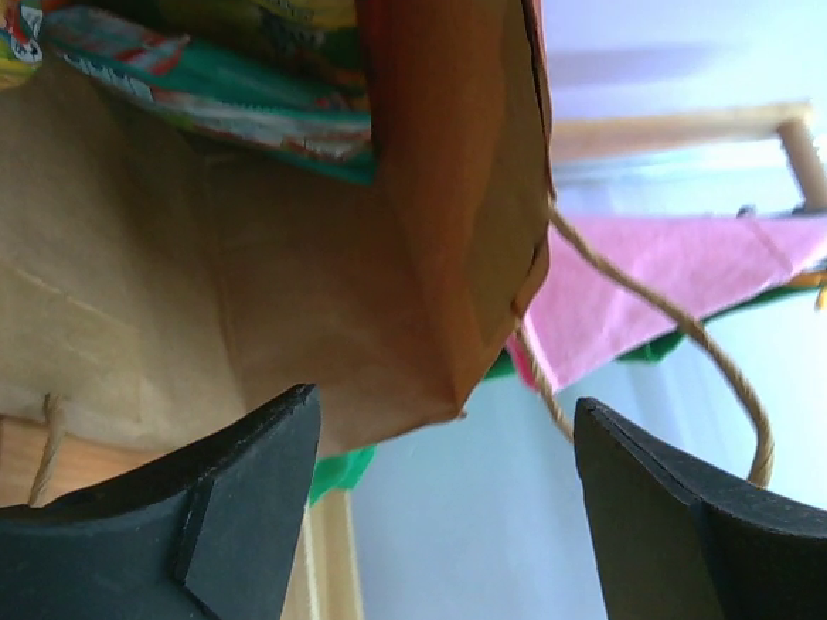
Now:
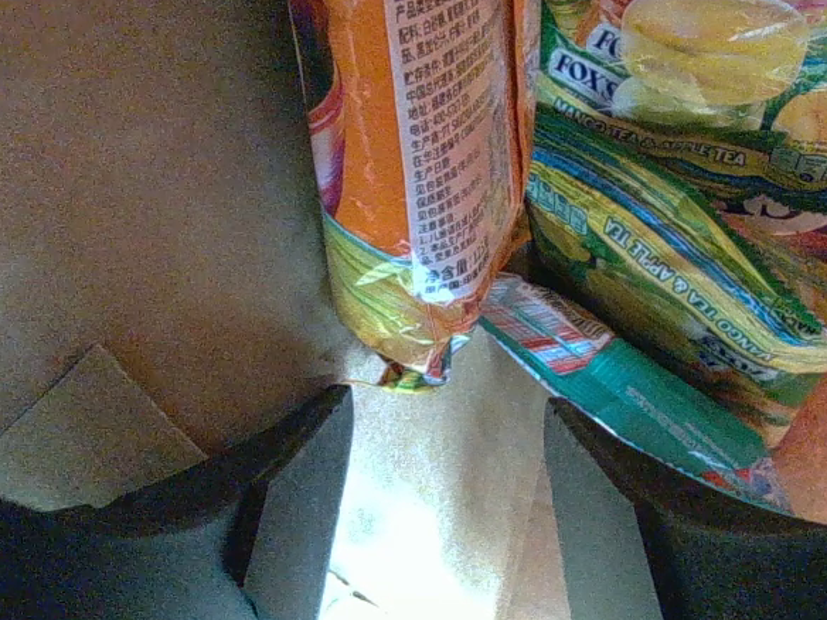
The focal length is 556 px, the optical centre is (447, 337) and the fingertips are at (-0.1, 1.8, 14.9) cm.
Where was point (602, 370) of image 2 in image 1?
[193, 60]
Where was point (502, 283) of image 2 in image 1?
[71, 12]
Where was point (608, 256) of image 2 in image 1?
out of view
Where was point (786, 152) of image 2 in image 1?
out of view
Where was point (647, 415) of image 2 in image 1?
[241, 84]
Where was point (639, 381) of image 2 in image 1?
[226, 62]
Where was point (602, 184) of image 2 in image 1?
out of view
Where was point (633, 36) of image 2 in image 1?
out of view
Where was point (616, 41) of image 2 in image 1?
out of view
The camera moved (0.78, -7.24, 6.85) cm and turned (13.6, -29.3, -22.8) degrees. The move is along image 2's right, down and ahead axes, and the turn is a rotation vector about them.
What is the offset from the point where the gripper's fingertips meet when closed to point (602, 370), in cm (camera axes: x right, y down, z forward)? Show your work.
Same point in image 1: (193, 60)
Lens distortion: small
With the camera's turn undone = (193, 60) rotated by (-13.6, 29.3, 22.8) degrees = (580, 205)
Shift in y = 205 - 370 = -165 px
Pixels from centre = 205 - 337 = -132 px
Depth = (focal length * move down - pixels from centre * move ahead) / shift = (556 * (-7.24) - (-132) * 6.85) / (-165) = (-4025.44 - (-904.2)) / (-165) = -3121.24 / (-165) = 18.9 cm
Right of the camera = (x - centre x) * depth / focal length = (602 - 447) * 18.9 / 556 = 5.3 cm
Down from the camera = (y - centre y) * depth / focal length = (370 - 337) * 18.9 / 556 = 1.1 cm
Offset = (right, down, depth) - fingertips = (5.3, 1.1, 18.9) - (-0.1, 1.8, 14.9) = (5.4, -0.7, 4.0) cm
Between the fingers? no
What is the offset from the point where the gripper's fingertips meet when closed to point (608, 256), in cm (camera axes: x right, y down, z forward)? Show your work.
Same point in image 1: out of view, so can't triangulate
Estimated depth: about 20.0 cm
Right of the camera = (x - centre x) * depth / focal length = (608 - 447) * 20.0 / 556 = 5.8 cm
Down from the camera = (y - centre y) * depth / focal length = (256 - 337) * 20.0 / 556 = -2.9 cm
Offset = (right, down, depth) - fingertips = (5.8, -2.9, 20.0) - (-0.1, 1.8, 14.9) = (5.9, -4.7, 5.1) cm
Between the fingers? no
